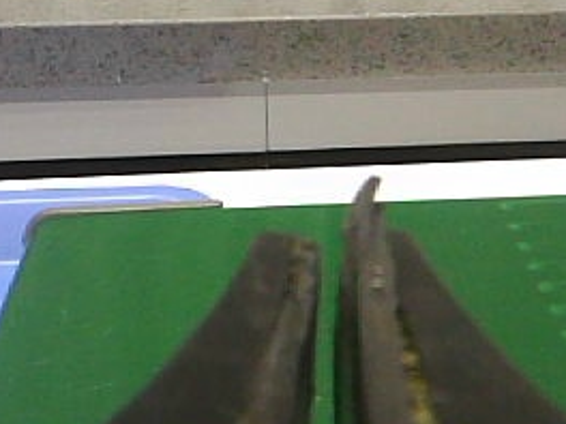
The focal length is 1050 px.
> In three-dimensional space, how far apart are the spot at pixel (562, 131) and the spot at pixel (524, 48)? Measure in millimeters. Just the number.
62
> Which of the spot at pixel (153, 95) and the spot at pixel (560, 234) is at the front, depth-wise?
spot at pixel (560, 234)
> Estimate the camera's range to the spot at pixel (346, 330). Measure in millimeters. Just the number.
112
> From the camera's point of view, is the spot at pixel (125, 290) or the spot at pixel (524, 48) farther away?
spot at pixel (524, 48)
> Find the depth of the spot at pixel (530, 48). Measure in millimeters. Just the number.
606
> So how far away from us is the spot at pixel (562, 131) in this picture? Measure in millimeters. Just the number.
634
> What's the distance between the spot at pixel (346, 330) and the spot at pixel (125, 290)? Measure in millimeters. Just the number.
289
